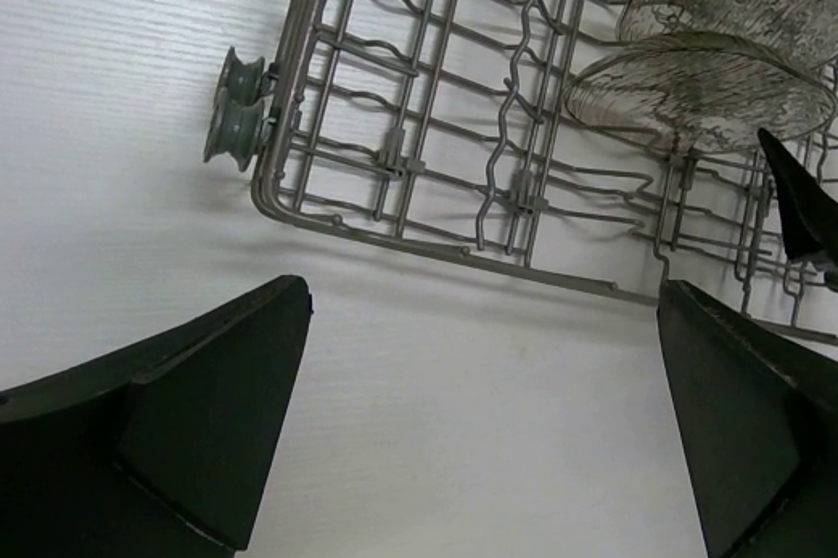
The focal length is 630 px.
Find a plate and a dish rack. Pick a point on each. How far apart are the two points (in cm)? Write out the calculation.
Plate: at (677, 94), depth ≈ 37.3 cm
Dish rack: at (402, 126), depth ≈ 35.5 cm
Difference across the image ≈ 16.1 cm
Depth difference = 37.3 - 35.5 = 1.8 cm
Distance = √(difference across the image² + depth difference²) = √(16.1² + 1.8²) = 16.2 cm
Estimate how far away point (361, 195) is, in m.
0.35
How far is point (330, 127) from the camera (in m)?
0.34
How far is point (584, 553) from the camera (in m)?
0.43
